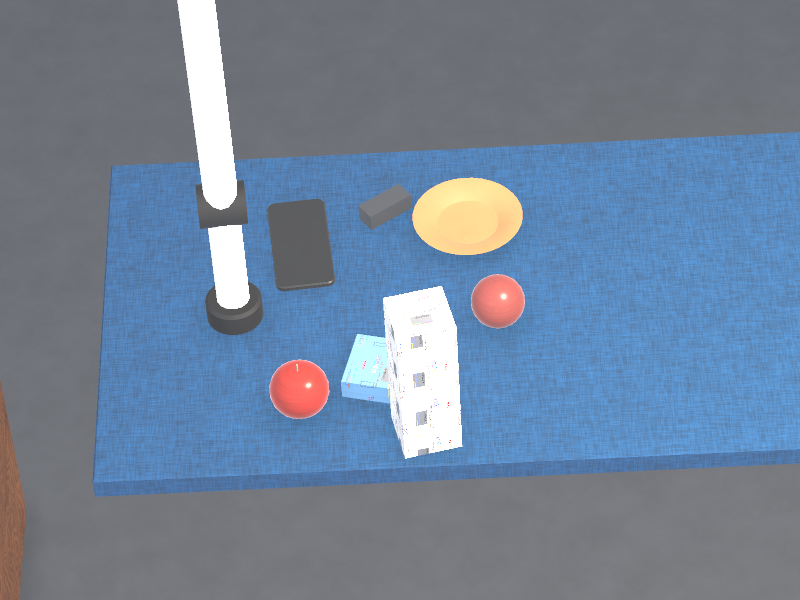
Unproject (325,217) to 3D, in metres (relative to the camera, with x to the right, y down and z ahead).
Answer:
(-0.095, -0.106, 4.083)

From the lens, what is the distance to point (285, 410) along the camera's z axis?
12.540 ft

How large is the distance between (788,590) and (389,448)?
93.2 centimetres

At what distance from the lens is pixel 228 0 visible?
5.47m

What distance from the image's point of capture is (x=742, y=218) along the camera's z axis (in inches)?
159.75

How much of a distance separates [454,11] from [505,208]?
1398 millimetres

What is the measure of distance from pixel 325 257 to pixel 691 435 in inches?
21.30

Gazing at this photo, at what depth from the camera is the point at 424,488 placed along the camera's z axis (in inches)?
184.37

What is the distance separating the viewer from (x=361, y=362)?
3.88m

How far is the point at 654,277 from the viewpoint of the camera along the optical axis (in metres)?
3.99

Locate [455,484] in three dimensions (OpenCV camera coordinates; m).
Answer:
(0.082, 0.271, 4.686)

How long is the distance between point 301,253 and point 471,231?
21.8 cm

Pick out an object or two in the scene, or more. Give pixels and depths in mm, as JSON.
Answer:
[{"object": "phone", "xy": [300, 245], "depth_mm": 4049}]

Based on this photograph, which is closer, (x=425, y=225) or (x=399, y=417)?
(x=399, y=417)

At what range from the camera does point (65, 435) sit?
4.79 meters

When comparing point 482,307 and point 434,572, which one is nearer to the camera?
point 482,307

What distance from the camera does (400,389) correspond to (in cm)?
371.3
